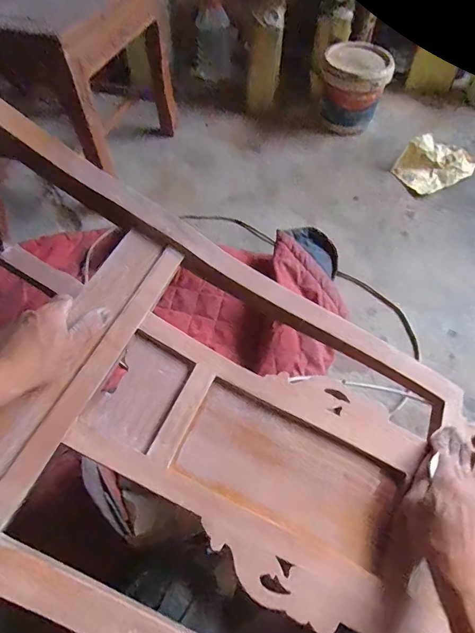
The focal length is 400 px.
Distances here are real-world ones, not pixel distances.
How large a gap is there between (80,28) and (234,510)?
2.837ft

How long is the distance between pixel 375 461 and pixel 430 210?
0.833 m

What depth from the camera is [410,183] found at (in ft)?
3.682

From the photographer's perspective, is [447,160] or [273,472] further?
[447,160]

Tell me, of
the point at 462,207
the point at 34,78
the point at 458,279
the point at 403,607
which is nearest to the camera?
the point at 403,607

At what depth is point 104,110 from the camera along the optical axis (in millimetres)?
1065

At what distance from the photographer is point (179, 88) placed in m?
1.361

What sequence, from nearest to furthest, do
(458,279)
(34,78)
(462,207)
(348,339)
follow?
(348,339), (458,279), (462,207), (34,78)

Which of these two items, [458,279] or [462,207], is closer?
[458,279]

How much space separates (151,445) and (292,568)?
0.635ft

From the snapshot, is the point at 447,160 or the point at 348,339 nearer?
the point at 348,339

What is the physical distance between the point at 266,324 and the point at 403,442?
1.091 ft

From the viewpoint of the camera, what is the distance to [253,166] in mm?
1133

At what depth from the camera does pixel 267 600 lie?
15.67 inches

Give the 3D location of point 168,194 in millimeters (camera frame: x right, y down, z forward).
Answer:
(-168, -298, 986)

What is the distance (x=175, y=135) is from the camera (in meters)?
1.237

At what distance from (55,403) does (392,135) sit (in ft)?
3.910

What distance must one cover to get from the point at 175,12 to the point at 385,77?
0.667m

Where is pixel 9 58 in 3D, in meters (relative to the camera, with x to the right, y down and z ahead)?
(-0.630, -0.714, 1.111)

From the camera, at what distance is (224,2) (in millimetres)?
1240

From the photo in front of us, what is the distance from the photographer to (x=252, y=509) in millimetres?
447

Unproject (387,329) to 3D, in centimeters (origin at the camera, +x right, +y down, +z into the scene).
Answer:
(32.5, 2.8, 87.1)

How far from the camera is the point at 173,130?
122.1cm
